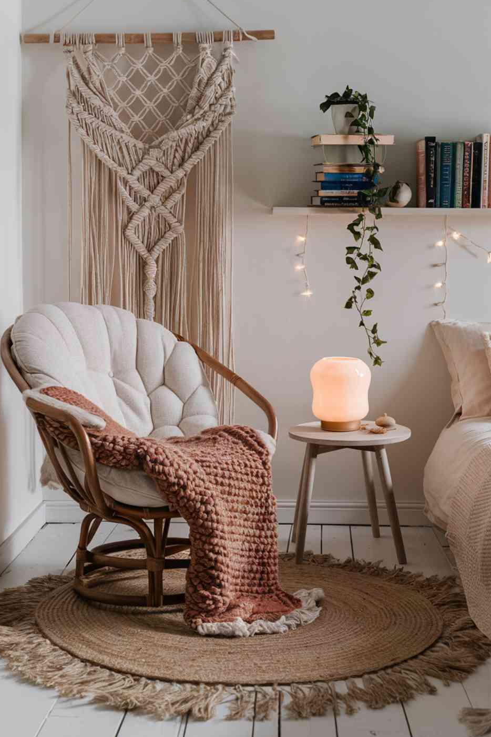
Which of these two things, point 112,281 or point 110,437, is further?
point 112,281

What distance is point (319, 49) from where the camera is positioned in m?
3.20

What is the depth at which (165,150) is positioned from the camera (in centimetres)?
310

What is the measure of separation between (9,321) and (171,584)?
1.14 meters

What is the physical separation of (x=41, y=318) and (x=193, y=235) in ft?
2.97

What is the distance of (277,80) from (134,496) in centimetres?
183

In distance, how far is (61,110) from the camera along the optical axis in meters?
3.21

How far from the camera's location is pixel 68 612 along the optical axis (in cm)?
235

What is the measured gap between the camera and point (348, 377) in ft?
9.42

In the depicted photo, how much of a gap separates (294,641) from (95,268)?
65.4 inches

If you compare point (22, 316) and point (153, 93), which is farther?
point (153, 93)

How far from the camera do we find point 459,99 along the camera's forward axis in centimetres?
320

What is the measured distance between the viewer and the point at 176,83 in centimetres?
318

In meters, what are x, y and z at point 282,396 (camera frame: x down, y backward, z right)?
(0.11, -3.33, 0.15)

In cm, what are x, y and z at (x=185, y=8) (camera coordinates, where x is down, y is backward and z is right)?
(-140, -319, -23)

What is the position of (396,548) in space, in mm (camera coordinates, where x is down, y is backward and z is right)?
(629, -2868, 526)

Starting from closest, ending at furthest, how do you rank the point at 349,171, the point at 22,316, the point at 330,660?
the point at 330,660 < the point at 22,316 < the point at 349,171

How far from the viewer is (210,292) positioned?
3210 mm

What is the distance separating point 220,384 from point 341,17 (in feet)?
4.94

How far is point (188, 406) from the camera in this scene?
2.75m

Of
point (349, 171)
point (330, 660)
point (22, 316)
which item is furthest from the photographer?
point (349, 171)

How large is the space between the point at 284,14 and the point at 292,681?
8.08 ft
